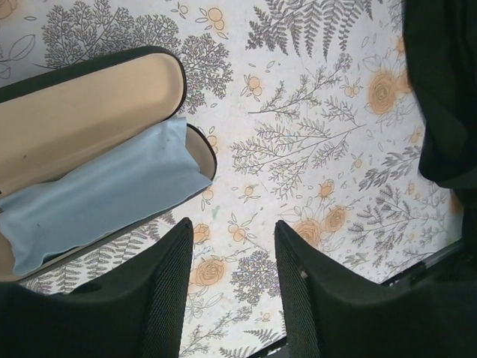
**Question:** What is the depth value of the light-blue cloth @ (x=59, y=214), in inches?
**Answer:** I'd estimate 8.2 inches.

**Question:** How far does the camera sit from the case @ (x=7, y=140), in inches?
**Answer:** Roughly 8.0 inches from the viewpoint.

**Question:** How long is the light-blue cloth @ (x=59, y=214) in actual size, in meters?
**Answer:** Best guess, 0.125 meters.

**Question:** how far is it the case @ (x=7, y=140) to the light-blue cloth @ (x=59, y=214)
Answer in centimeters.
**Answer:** My estimate is 5.6 centimeters.

